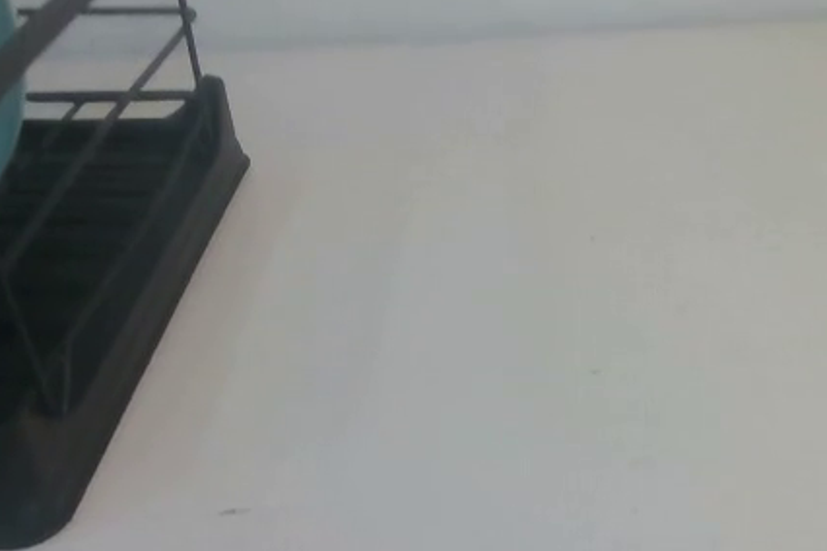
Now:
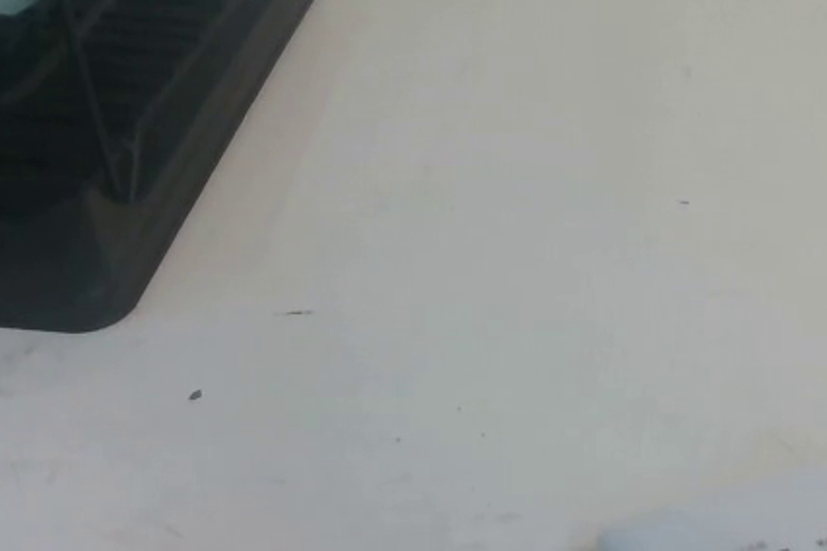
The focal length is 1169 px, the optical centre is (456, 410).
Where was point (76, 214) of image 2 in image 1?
[10, 437]
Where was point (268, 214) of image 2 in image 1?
[200, 409]
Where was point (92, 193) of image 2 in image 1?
[25, 415]
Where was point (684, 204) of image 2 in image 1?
[595, 374]
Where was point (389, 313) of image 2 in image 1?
[319, 504]
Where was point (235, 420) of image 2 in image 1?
out of view
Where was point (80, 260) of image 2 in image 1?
[16, 479]
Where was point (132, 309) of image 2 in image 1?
[69, 520]
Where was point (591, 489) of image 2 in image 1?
out of view
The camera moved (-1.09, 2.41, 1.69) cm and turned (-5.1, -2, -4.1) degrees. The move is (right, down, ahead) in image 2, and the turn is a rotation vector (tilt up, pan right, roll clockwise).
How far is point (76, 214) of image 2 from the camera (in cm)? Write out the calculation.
In image 1: (10, 437)
Lens distortion: small
Corrected for the turn = (10, 437) rotated by (5.1, 2, 4.1) degrees = (58, 303)
Disparity in y = 303 - 214 = 89 px
Pixels from centre = 303 - 410 = -107 px
Depth = (focal length × move down - pixels from centre × move ahead) / disparity = (1169 × 2.41 - (-107) × 1.69) / 89 = (2817.29 - (-180.83)) / 89 = 2998.12 / 89 = 33.7 cm
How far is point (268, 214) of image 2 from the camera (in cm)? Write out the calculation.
In image 1: (200, 409)
Lens distortion: small
Corrected for the turn = (200, 409) rotated by (5.1, 2, 4.1) degrees = (246, 288)
Disparity in y = 288 - 214 = 74 px
Pixels from centre = 288 - 410 = -122 px
Depth = (focal length × move down - pixels from centre × move ahead) / disparity = (1169 × 2.41 - (-122) × 1.69) / 74 = (2817.29 - (-206.18)) / 74 = 3023.47 / 74 = 40.9 cm
